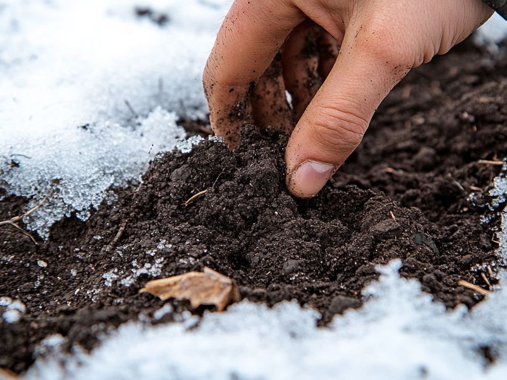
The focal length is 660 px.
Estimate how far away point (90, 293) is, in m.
0.250
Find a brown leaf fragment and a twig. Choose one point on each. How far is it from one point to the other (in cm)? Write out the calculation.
Brown leaf fragment: at (196, 288), depth ≈ 23.5 cm
Twig: at (16, 219), depth ≈ 28.1 cm
Difference across the image ≈ 8.4 cm
Depth difference = 28.1 - 23.5 = 4.6 cm
Straight-line distance = √(difference across the image² + depth difference²) = √(8.4² + 4.6²) = 9.6 cm
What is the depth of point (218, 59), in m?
0.297
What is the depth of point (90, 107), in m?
0.333
